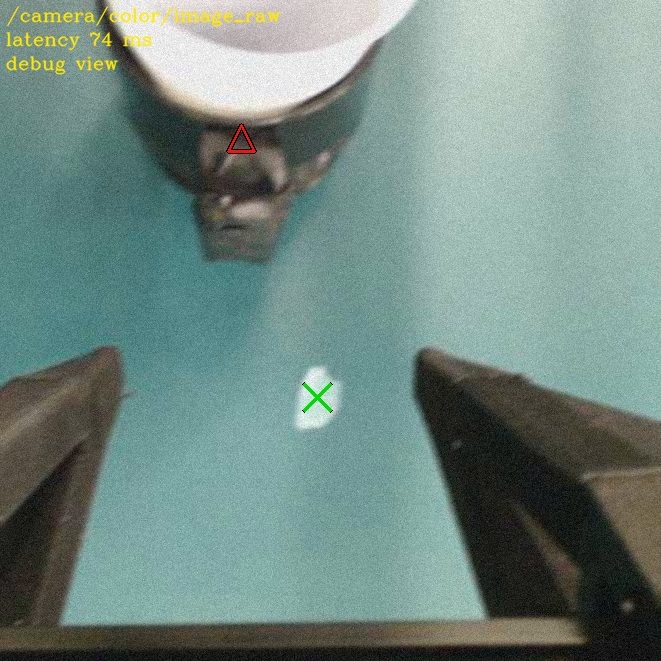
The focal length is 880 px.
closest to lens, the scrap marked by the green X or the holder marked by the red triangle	The holder.
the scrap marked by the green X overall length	1.9 cm.
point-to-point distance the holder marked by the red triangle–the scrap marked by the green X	8.5 cm.
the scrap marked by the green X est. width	1.3 cm.
